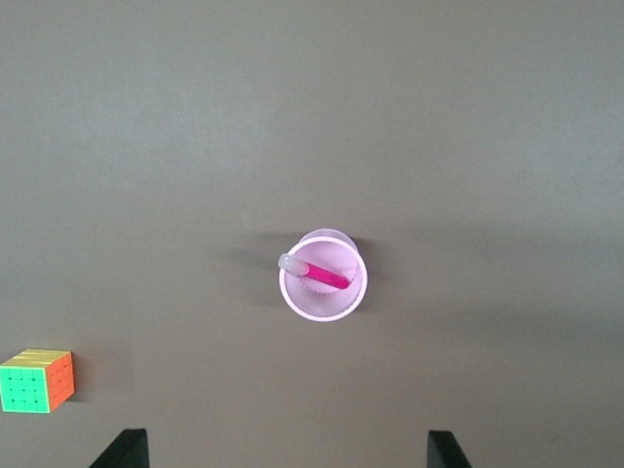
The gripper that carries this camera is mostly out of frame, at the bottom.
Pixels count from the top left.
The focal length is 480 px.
1. Is the gripper's aim off the pink marker by no more than 4 cm?
[A] Yes [B] No
[B] No
2. How far must the jaws travel forward to reach the level of the pink marker?
[A] 16.8 cm [B] 31.7 cm [C] 60.1 cm [D] 8.9 cm
[B] 31.7 cm
